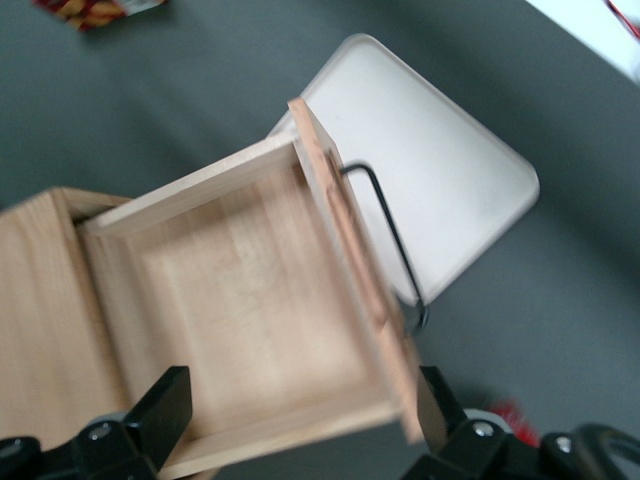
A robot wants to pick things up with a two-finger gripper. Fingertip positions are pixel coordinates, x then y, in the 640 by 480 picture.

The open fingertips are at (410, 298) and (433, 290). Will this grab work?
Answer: No

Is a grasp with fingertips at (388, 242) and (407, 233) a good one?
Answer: Yes

